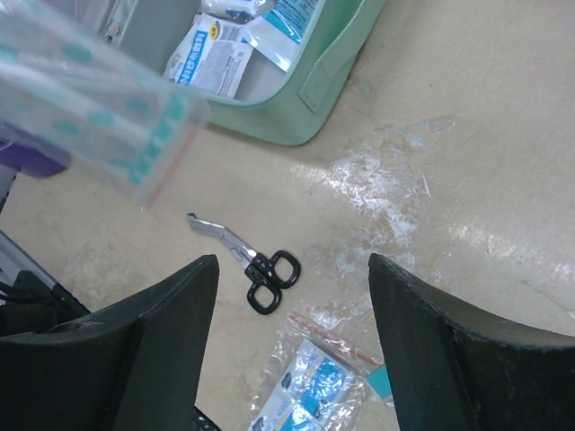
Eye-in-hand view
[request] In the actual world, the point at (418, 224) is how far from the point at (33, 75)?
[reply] approx 10.2in
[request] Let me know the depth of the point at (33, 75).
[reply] 6.0in.
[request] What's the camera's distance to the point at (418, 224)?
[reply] About 11.1in from the camera.
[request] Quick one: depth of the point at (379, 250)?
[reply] 11.5in.
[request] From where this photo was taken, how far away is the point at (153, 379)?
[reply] I'd say 3.3in.
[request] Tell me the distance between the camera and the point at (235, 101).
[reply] The camera is 10.7in from the point at (235, 101).
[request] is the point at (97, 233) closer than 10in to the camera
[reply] no
